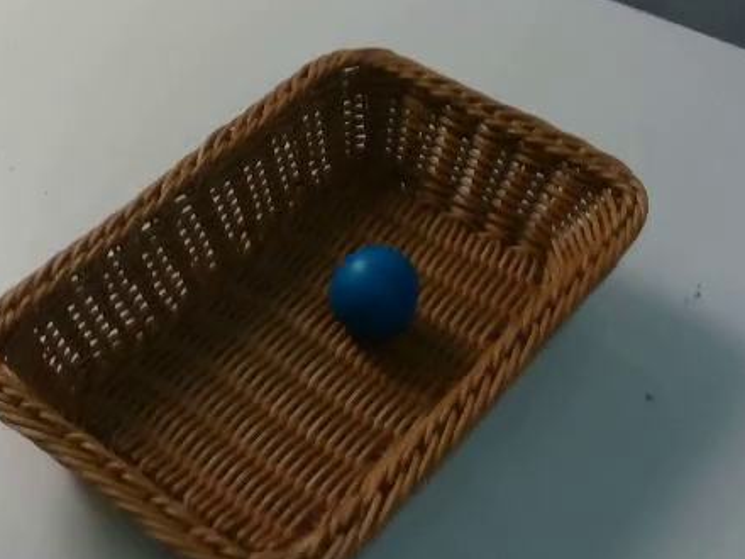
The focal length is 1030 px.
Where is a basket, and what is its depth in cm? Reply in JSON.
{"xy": [171, 358], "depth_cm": 51.3}
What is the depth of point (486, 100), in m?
0.539
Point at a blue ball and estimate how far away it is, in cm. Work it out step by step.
Location: (375, 283)
Opposite edges: (375, 246), (375, 343)
Apparent span = 343 − 246 = 97 px
Real span ≈ 4.7 cm
Distance from the camera = focal length × real span ÷ apparent span = 1030 × 4.7 ÷ 97 = 49.9 cm
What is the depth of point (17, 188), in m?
0.598
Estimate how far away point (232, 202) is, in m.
0.537
